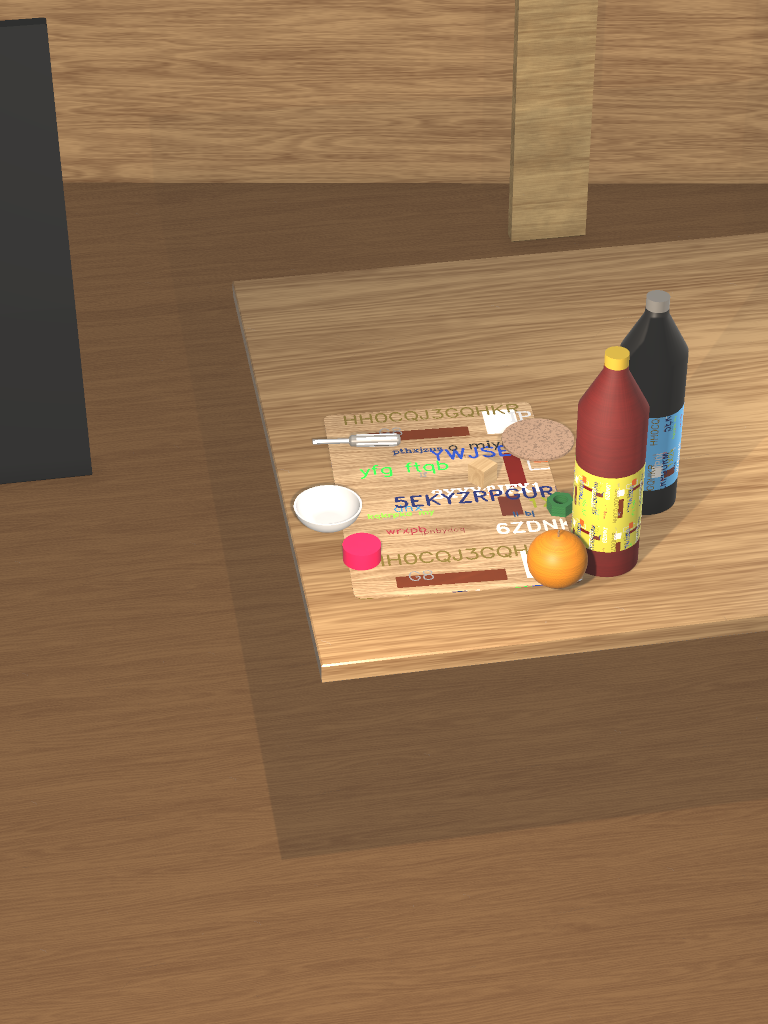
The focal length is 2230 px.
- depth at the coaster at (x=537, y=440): 3.1 meters
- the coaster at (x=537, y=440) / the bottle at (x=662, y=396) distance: 0.3 meters
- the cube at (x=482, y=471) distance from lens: 3.0 meters
